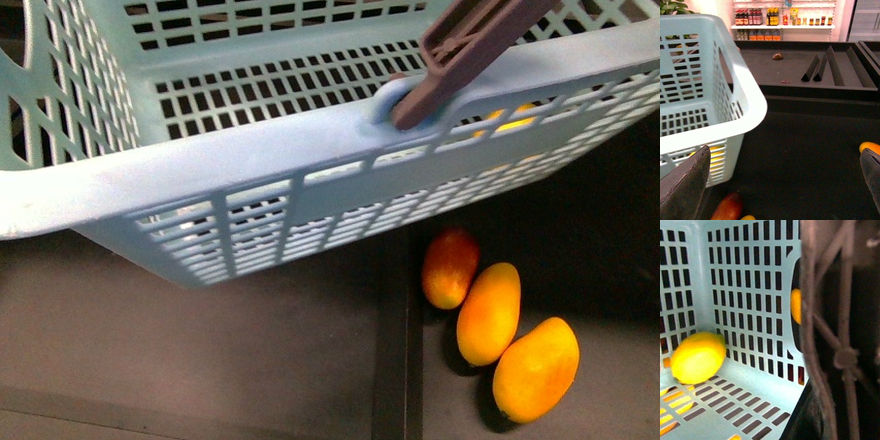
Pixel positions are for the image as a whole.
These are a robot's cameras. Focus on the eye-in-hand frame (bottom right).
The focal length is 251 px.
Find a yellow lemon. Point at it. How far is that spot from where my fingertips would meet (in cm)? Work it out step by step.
Where the fingertips would meet: at (825, 381), depth ~ 10.2 cm
Yellow lemon: at (698, 357), depth ~ 30.0 cm
Ahead = object depth - fingertip depth = 30.0 - 10.2 = 19.8 cm
Right of the fingertips ~ -13.5 cm
Down from the fingertips ~ 1.4 cm
Straight-line distance = sqrt(ahead**2 + right**2 + down**2) = sqrt(19.8**2 + (-13.5)**2 + 1.4**2) = 24.0 cm
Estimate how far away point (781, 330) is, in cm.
28.6
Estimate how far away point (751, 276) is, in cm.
29.1
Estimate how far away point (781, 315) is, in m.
0.28
